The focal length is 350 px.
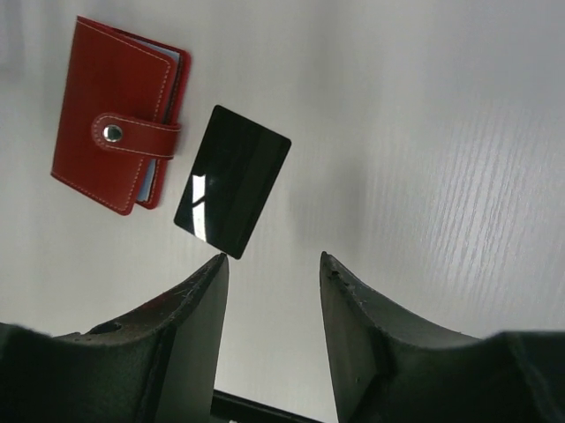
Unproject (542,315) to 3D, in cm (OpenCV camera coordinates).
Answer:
(13.9, 5.4, 18.2)

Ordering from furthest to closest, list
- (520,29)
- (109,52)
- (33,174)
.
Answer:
(33,174)
(109,52)
(520,29)

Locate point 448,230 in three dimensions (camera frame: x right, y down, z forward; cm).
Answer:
(9.0, 0.9, 18.6)

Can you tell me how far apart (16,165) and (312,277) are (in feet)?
0.793

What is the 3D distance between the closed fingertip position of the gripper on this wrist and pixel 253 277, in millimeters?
81

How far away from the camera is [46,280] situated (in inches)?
11.05

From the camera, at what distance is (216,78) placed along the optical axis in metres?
0.205

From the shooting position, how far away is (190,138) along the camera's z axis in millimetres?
218

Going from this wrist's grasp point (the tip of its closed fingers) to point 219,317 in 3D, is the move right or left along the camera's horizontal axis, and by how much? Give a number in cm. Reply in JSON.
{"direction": "left", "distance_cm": 1.8}

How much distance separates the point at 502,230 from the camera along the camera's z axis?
17.9 cm

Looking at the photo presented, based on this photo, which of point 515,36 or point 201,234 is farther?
point 201,234

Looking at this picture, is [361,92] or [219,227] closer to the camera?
[361,92]

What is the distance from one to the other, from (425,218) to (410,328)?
0.127 m

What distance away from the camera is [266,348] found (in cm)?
23.5

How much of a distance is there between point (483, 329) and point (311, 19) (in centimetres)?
19.5

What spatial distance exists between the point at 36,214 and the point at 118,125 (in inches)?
5.38

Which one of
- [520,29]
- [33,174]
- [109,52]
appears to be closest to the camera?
[520,29]

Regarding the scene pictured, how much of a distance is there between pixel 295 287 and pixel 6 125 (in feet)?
0.810

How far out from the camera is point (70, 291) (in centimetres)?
27.6

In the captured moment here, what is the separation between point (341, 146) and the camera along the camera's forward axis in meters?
0.193

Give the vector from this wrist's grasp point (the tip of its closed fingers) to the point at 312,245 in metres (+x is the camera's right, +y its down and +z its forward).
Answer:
(0.022, -0.001, 0.061)

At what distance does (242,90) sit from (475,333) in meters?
0.193

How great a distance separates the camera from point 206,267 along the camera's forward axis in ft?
0.401

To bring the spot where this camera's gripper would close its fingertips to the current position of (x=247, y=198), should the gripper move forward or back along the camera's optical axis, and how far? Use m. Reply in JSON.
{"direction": "forward", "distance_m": 0.066}

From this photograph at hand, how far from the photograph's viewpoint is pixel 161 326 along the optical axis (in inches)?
2.89

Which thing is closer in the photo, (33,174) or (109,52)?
(109,52)

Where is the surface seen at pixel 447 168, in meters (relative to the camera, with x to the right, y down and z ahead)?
(0.086, -0.024, 0.180)
